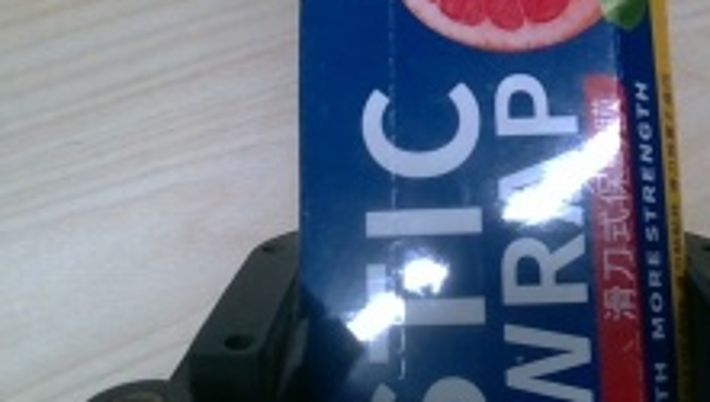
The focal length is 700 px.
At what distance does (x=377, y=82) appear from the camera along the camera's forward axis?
75 millimetres

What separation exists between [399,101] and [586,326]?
3.0cm

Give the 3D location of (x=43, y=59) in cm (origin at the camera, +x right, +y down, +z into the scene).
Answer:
(-8.3, -3.8, 19.8)

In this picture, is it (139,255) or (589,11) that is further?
(139,255)

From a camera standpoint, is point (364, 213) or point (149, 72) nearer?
point (364, 213)

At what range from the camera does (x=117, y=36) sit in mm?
199

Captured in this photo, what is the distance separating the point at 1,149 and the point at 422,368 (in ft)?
0.54

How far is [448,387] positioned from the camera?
68mm

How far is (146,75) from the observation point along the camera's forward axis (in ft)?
0.65

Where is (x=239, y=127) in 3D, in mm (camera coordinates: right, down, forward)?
(-31, -20, 197)

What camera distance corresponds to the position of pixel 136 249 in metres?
0.19

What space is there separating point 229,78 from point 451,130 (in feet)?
0.44

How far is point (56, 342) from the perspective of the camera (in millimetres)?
190

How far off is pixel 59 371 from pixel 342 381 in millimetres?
144

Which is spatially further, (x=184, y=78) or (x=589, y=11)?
(x=184, y=78)

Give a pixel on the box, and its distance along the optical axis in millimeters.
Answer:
(493, 210), 71 millimeters

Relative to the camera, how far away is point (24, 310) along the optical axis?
0.626ft

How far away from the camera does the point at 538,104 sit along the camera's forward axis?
0.07 m
